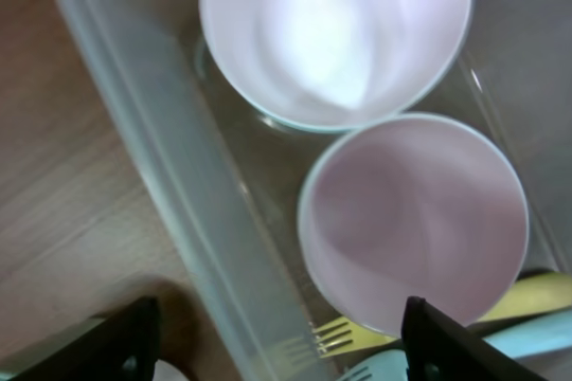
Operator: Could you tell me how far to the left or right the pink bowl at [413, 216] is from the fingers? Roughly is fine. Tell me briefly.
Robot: Looks like 8 cm right.
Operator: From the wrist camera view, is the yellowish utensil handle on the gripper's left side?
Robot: No
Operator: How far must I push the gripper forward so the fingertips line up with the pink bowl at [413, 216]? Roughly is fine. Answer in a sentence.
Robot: I'd say 11 cm.
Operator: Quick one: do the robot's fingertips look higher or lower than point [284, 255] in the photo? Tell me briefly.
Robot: The robot's fingertips are lower in the photo.
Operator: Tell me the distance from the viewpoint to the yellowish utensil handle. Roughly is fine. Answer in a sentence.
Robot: It's 21 cm away.
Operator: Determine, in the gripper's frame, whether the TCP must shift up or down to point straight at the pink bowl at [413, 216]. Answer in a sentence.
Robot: Go down.
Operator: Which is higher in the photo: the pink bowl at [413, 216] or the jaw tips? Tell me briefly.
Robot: In the photo, the pink bowl at [413, 216] appears higher than the jaw tips.
